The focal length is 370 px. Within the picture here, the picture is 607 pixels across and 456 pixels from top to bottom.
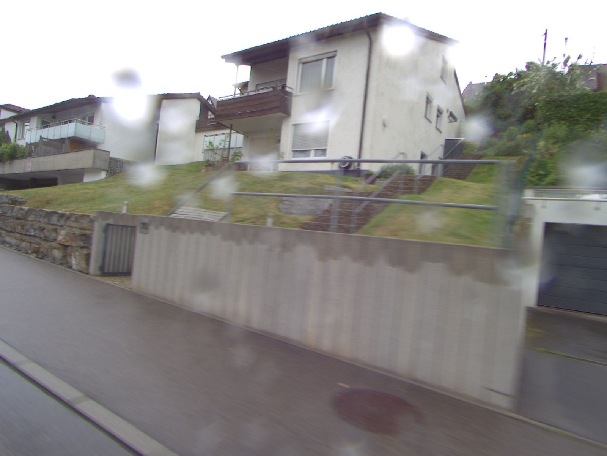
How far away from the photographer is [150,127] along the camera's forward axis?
1206 inches

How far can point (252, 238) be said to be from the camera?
5.39 metres

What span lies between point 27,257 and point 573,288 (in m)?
13.4

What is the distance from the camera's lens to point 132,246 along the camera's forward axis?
833 centimetres

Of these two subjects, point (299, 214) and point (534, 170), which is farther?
point (534, 170)

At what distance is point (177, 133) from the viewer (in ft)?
101

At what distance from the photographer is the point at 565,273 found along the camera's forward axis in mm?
9270

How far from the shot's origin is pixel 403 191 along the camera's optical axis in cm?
979

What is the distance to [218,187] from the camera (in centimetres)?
1079

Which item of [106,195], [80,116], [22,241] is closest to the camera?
[22,241]

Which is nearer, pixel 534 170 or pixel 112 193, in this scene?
pixel 534 170

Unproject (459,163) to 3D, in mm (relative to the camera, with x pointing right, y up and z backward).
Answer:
(1701, 677, -4040)

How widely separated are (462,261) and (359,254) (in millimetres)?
1167

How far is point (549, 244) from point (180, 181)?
11479mm

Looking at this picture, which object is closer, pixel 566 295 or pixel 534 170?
pixel 566 295

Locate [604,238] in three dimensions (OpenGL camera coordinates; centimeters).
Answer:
(740, -25, -891)

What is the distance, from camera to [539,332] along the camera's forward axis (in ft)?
21.0

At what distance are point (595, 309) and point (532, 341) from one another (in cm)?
479

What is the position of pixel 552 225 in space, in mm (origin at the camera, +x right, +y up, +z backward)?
(6489, 63, -9531)

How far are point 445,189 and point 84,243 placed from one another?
8.52 metres

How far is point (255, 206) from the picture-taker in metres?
8.67

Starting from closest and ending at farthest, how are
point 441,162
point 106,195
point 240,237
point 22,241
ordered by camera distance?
point 441,162 → point 240,237 → point 22,241 → point 106,195

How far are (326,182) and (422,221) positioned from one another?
461cm
